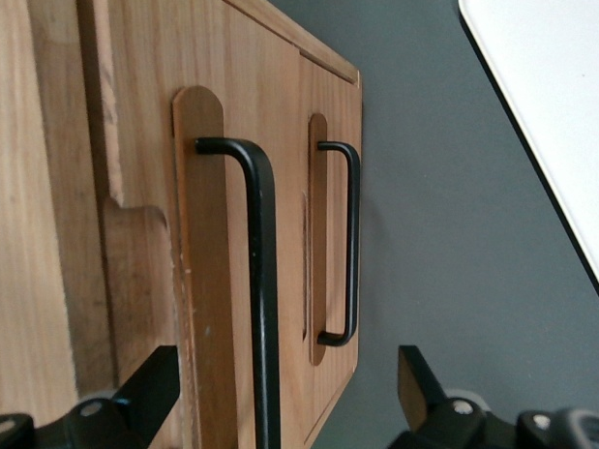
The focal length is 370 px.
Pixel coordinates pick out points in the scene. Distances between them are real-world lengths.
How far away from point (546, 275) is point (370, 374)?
0.718 feet

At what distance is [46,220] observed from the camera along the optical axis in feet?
0.398

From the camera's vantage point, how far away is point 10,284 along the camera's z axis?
13.3 centimetres

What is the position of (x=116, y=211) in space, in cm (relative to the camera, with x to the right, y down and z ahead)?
(-6.8, -0.5, 14.0)

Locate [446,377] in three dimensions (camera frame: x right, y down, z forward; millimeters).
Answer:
(160, 167, 400)

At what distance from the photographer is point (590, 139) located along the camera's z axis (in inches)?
12.30

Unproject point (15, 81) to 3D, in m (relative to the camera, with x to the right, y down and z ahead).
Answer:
(-0.088, -0.044, 0.116)

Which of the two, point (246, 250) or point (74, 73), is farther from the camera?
point (246, 250)

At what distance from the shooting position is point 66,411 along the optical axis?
0.436 ft

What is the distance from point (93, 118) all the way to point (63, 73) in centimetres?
1.6

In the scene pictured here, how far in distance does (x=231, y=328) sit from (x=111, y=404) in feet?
0.311

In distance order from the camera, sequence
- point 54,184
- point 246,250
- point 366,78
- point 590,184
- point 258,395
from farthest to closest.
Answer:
1. point 366,78
2. point 590,184
3. point 246,250
4. point 258,395
5. point 54,184

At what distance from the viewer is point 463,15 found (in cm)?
33.7

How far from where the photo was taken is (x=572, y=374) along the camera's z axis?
1.139ft

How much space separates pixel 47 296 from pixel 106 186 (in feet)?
0.139

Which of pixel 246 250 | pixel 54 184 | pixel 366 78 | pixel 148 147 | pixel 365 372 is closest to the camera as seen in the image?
pixel 54 184

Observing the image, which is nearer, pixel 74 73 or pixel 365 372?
pixel 74 73

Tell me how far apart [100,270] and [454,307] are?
34.8 centimetres

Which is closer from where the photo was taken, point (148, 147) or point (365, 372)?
point (148, 147)

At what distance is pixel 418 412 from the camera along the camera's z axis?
106mm

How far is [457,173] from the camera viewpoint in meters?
0.362

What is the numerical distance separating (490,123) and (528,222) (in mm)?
99

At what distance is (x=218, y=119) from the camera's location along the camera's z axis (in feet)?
0.589
